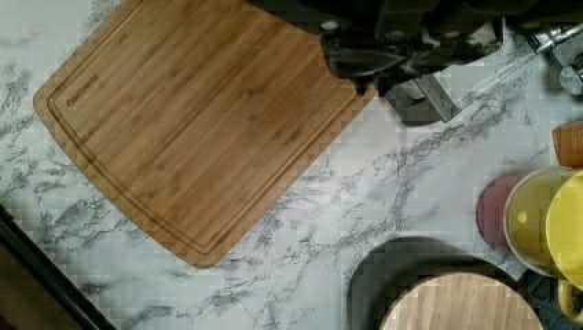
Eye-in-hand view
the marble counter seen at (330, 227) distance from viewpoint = 20.1 inches.
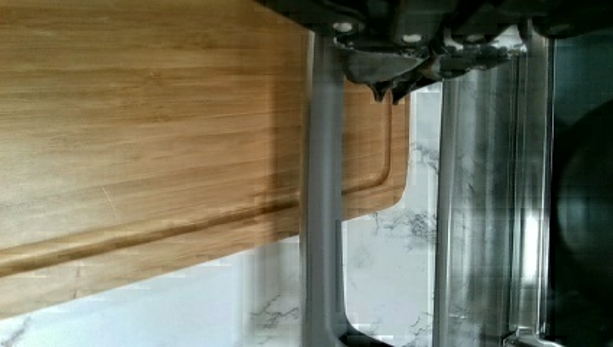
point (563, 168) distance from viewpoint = 11.9 inches.
